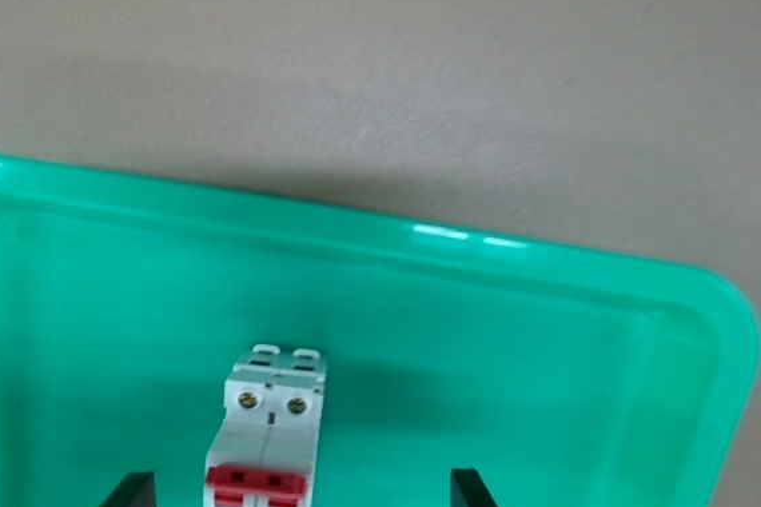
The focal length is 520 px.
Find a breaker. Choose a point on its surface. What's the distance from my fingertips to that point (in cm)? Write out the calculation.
Where the fingertips would meet: at (302, 481), depth: about 16.4 cm
Breaker: at (263, 459), depth: about 17.0 cm
Forward = object depth - fingertip depth = 17.0 - 16.4 = 0.6 cm
Right of the fingertips: about -1.3 cm
Down from the fingertips: about -0.5 cm
Straight-line distance = sqrt(forward^2 + right^2 + down^2) = sqrt(0.6^2 + (-1.3)^2 + (-0.5)^2) = 1.5 cm
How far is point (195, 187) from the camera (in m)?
0.184
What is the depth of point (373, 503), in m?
0.243
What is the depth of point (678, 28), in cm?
19.4
